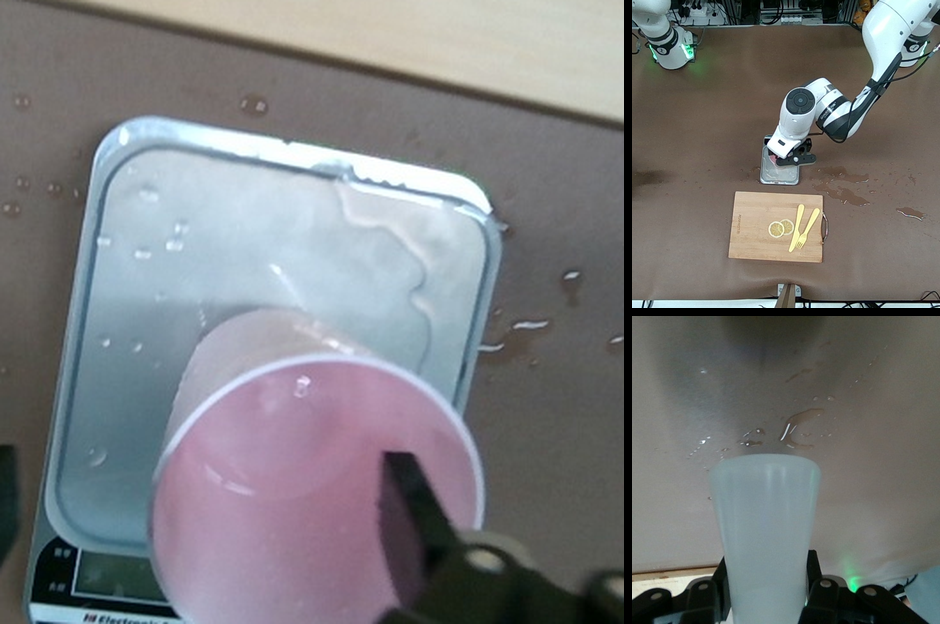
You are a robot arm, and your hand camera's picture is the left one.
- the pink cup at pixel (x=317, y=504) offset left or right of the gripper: 0.034 m right.
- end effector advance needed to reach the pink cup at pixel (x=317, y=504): 0.046 m.
